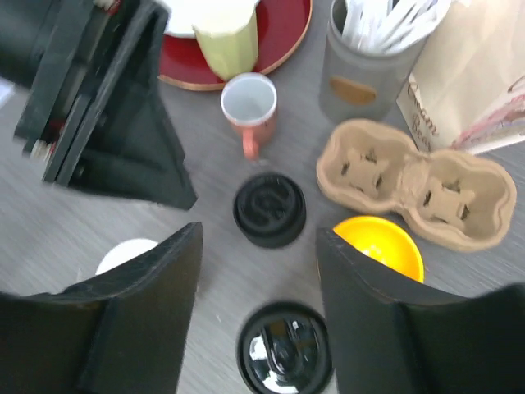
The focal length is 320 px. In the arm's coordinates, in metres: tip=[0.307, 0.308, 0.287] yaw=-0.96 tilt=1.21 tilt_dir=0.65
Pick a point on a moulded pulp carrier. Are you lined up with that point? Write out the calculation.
Moulded pulp carrier: at (418, 181)
Where the gripper would land if lowered vertically: (281, 281)
Offset right in the image ≈ 0.161 m
Offset up in the image ≈ 0.107 m
Image right, in the arm's axes = (cos(yaw), sin(yaw)) = (cos(-0.96), sin(-0.96)) = (0.574, -0.819)
Image up, in the arm's axes = (-sin(yaw), cos(yaw)) = (0.819, 0.574)
Move = offset right × image right + offset up × image up = 0.161 × (0.574, -0.819) + 0.107 × (0.819, 0.574) = (0.180, -0.070) m
New position = tip + move = (0.307, 0.308) + (0.180, -0.070) = (0.487, 0.238) m
Length of the move = √(0.180² + (-0.070)²) = 0.193 m
Lined up (within 0.02 m)? 0.193 ≥ 0.02, so no
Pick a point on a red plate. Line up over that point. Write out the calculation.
Red plate: at (279, 42)
Where the gripper would land if lowered vertically: (281, 281)
Offset right in the image ≈ 0.000 m
Offset up in the image ≈ 0.360 m
Image right, in the arm's axes = (cos(yaw), sin(yaw)) = (cos(-0.96), sin(-0.96)) = (0.574, -0.819)
Image up, in the arm's axes = (-sin(yaw), cos(yaw)) = (0.819, 0.574)
Move = offset right × image right + offset up × image up = 0.000 × (0.574, -0.819) + 0.360 × (0.819, 0.574) = (0.295, 0.207) m
New position = tip + move = (0.307, 0.308) + (0.295, 0.207) = (0.602, 0.515) m
Length of the move = √(0.295² + 0.207²) = 0.360 m
Lined up to begin with (within 0.02 m)? 0.360 ≥ 0.02, so no
